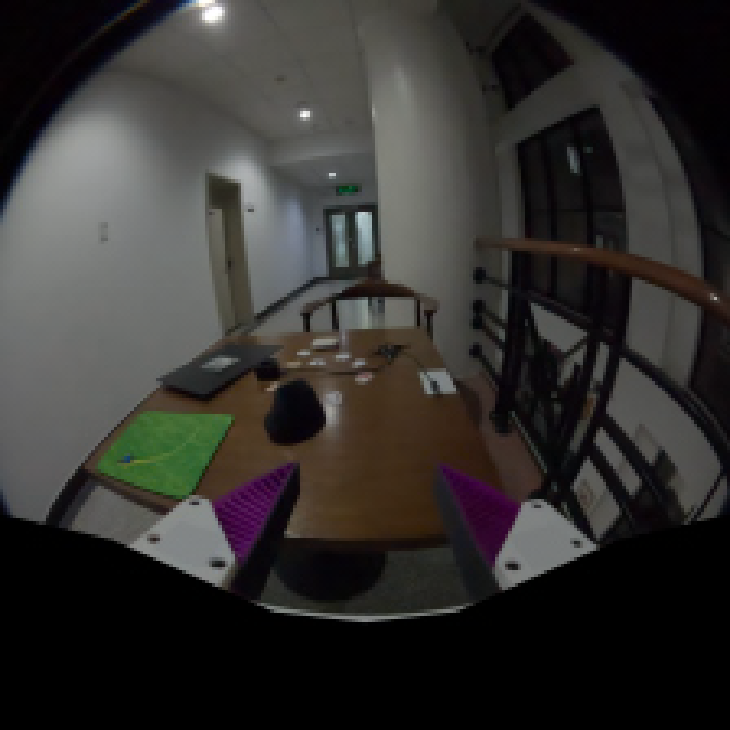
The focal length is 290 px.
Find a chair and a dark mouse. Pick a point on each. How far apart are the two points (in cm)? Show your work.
Chair: pixel (379, 291), depth ~ 148.3 cm
Dark mouse: pixel (298, 415), depth ~ 41.6 cm
Difference in the image plane ~ 49.4 cm
Depth difference = 148.3 - 41.6 = 106.7 cm
Straight-line distance = sqrt(difference in the image plane**2 + depth difference**2) = sqrt(49.4**2 + 106.7**2) = 117.6 cm
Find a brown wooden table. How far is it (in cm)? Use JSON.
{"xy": [366, 457], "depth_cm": 37.3}
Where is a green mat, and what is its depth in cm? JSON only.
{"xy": [161, 451], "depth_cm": 36.9}
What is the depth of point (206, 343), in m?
2.693
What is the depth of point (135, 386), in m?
1.619
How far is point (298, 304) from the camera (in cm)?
484.8
